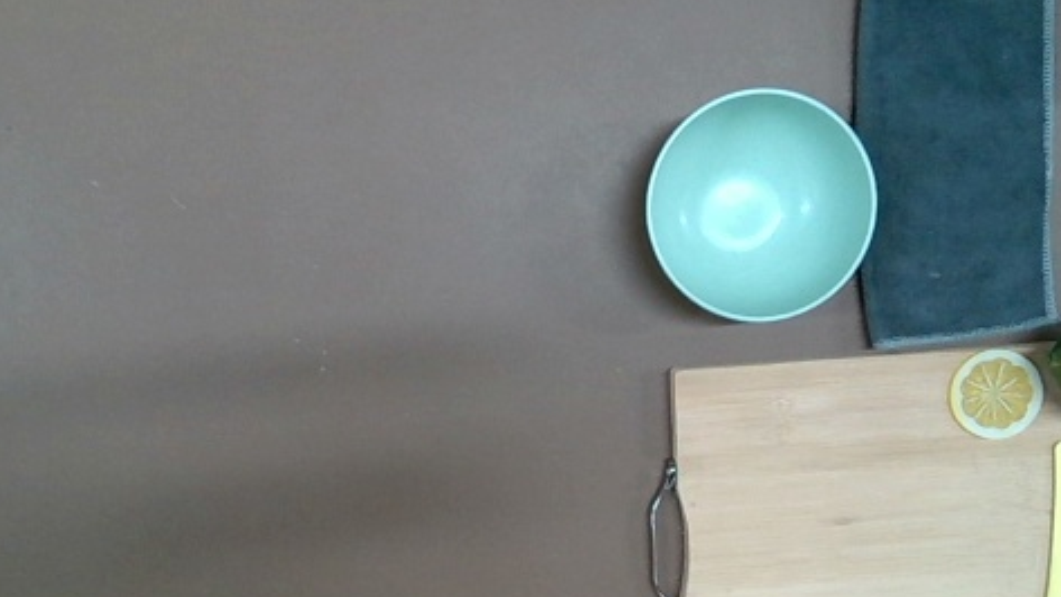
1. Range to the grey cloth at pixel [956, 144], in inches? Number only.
21
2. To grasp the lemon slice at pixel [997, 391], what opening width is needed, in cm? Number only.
6
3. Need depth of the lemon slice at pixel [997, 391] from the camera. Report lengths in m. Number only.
0.55
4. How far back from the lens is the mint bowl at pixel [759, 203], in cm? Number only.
54
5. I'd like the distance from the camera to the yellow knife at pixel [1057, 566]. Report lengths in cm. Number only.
56
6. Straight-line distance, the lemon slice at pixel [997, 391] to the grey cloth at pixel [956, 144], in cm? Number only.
16
